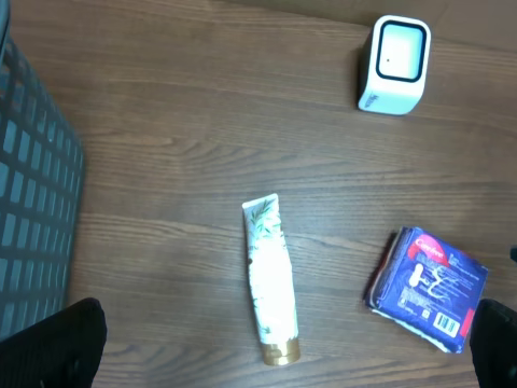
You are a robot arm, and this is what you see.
Prompt: Along the tool's pointing axis, how far past the tip is the tube at (270, 273), in inches? Tell me briefly.
Response: Close to 11.1 inches.

Prompt: Which direction and how far sideways to align the fingertips with the tube at (270, 273), in inches? Answer in a sentence.
Response: That's 0.6 inches to the left.

Prompt: From fingertips to the tissue pack at (428, 285), what's the distance, in inches? Tell me briefly.
Response: Close to 16.4 inches.

